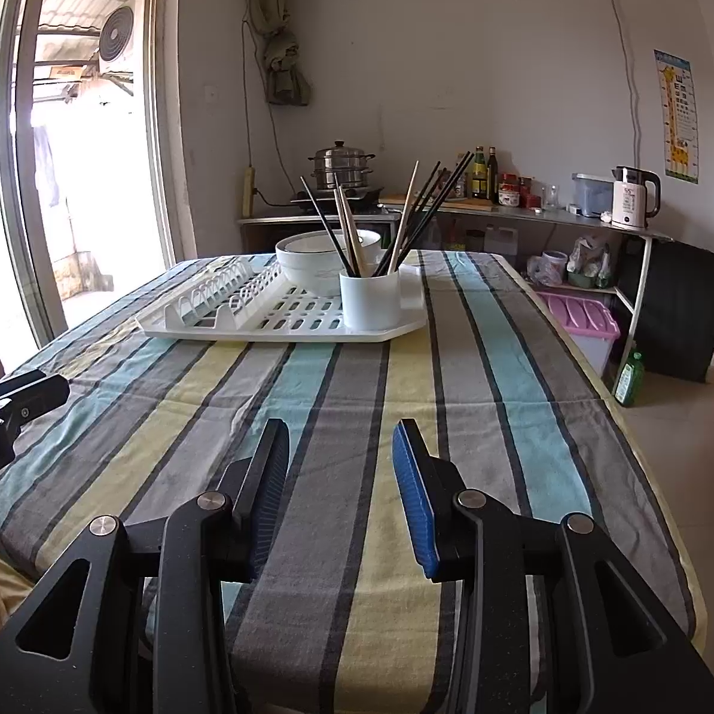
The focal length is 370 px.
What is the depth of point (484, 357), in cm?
35.3
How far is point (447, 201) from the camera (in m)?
1.256
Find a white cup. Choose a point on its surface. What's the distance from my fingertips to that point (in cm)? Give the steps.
Where the fingertips would meet: at (340, 439), depth ≈ 12.9 cm
White cup: at (368, 299), depth ≈ 38.5 cm
Forward = object depth - fingertip depth = 38.5 - 12.9 = 25.6 cm
Right of the fingertips ≈ 3.2 cm
Down from the fingertips ≈ -7.6 cm
Straight-line distance = √(forward² + right² + down²) = √(25.6² + 3.2² + (-7.6)²) = 26.9 cm
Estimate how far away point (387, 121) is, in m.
1.564
